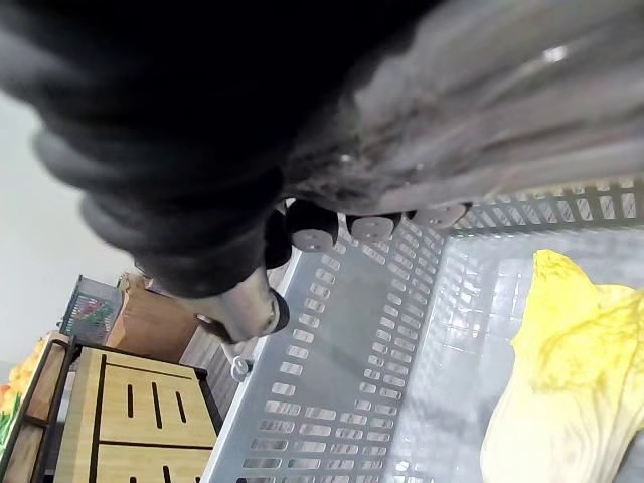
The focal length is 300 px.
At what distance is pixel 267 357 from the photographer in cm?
21.0

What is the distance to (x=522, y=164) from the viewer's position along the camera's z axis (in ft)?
0.192

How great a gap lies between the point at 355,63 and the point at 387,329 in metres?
0.265

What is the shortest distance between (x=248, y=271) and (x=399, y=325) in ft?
0.803

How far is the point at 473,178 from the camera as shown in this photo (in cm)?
6.5

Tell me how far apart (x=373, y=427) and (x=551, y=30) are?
30.1 cm

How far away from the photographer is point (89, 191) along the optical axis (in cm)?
6.2

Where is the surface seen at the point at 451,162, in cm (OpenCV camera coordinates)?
(2.9, -1.9, 6.3)

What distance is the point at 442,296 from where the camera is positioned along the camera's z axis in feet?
1.036

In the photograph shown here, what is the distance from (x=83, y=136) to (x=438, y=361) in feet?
1.039

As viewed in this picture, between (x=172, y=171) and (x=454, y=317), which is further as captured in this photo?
(x=454, y=317)

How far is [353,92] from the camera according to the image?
54 mm

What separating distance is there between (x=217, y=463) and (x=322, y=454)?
0.298 feet

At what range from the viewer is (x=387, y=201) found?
0.079 m

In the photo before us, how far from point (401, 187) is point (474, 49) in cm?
3.2

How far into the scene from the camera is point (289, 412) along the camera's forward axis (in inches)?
8.61

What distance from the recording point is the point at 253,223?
0.220 ft

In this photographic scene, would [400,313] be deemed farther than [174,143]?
Yes

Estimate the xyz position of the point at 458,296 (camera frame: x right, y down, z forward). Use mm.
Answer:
(147, 43, 306)

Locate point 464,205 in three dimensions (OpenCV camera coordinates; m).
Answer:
(0.051, -0.016, 0.102)

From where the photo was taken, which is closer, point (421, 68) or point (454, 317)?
point (421, 68)

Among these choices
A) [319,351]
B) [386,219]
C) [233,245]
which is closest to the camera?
[233,245]

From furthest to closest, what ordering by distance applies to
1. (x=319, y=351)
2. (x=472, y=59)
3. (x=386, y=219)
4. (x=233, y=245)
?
(x=319, y=351) → (x=386, y=219) → (x=233, y=245) → (x=472, y=59)
